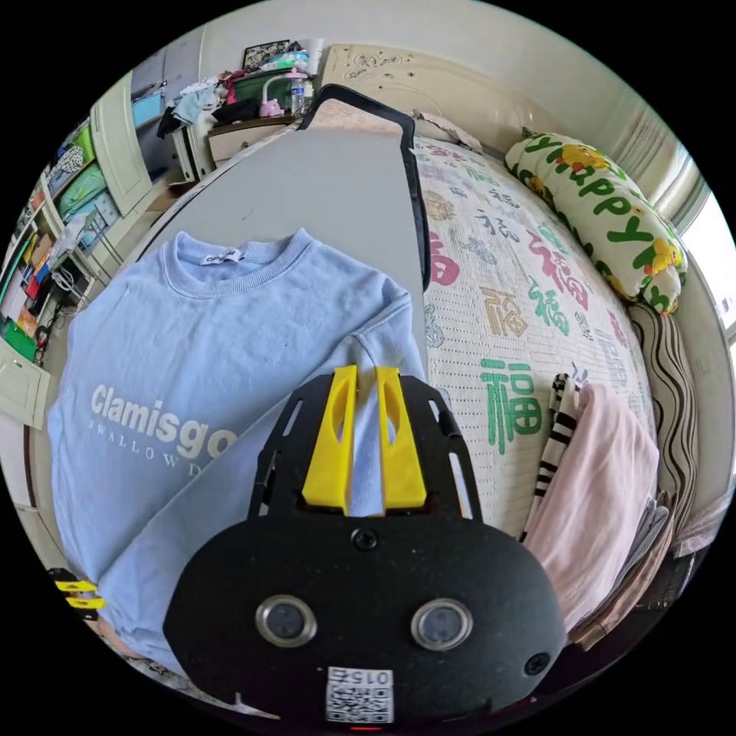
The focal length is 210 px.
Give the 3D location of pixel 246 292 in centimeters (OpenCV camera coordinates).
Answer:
(-12.0, -7.8, 18.6)

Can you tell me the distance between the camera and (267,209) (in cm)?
25.2

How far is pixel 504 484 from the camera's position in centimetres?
17.4

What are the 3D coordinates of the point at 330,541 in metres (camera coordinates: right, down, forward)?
(-0.009, 0.042, 0.043)

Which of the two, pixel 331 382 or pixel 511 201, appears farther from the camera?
pixel 511 201

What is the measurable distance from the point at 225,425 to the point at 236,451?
0.080ft

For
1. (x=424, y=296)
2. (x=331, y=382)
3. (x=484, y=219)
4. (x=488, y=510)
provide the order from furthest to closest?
(x=484, y=219)
(x=424, y=296)
(x=488, y=510)
(x=331, y=382)

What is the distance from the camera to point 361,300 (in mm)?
198

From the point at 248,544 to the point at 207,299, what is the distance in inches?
8.89

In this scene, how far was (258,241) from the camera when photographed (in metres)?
0.224

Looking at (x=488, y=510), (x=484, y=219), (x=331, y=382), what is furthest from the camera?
(x=484, y=219)

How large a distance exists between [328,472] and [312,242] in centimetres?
22.3

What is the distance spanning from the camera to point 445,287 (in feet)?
0.811

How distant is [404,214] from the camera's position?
287 millimetres

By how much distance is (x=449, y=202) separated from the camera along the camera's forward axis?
13.78 inches

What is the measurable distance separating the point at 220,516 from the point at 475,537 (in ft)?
0.562

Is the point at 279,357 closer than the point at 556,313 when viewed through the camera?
Yes

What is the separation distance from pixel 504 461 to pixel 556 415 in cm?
9.7

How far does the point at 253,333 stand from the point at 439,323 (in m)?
0.190

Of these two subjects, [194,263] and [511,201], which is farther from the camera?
[511,201]

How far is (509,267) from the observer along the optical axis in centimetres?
28.9

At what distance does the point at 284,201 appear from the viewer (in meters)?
0.264

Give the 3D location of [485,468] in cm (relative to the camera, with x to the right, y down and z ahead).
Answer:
(11.6, 9.5, 17.8)
